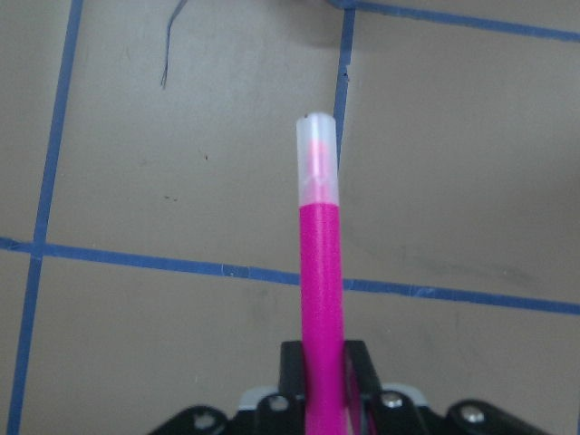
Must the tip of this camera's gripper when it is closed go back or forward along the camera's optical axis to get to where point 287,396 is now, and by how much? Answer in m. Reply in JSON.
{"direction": "back", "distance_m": 0.042}

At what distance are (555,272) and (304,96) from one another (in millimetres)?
268

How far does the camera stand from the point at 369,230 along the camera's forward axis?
0.365m

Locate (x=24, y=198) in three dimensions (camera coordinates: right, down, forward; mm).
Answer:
(-226, -16, 356)

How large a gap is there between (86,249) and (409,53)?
1.079ft

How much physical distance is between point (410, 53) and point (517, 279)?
0.220 metres

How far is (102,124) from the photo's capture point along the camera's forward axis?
0.363 meters

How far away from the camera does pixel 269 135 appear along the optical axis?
14.47 inches

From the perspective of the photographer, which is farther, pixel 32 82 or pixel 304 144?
pixel 32 82

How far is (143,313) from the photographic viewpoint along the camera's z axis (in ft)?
1.162

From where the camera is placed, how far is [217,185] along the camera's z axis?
36.3 cm

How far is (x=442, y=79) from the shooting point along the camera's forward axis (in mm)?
376

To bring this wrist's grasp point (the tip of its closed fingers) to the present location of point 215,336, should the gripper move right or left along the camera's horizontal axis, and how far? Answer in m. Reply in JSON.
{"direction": "left", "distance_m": 0.076}

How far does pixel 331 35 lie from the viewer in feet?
1.230

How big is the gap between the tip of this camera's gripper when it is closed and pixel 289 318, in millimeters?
201

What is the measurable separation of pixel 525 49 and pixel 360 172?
0.624 feet

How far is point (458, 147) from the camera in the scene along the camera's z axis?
0.373 meters

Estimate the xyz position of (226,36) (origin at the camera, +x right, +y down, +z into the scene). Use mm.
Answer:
(-58, -160, 372)

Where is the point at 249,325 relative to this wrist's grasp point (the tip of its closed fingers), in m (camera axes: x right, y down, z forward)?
(-0.047, 0.034, 0.197)

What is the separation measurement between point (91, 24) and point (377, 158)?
10.87 inches

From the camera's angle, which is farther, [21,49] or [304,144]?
[21,49]

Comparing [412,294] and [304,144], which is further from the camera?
[412,294]

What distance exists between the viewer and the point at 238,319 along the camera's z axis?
0.357m

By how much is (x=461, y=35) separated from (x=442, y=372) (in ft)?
0.979

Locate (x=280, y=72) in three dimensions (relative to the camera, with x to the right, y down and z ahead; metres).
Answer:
(-0.010, -0.127, 0.371)
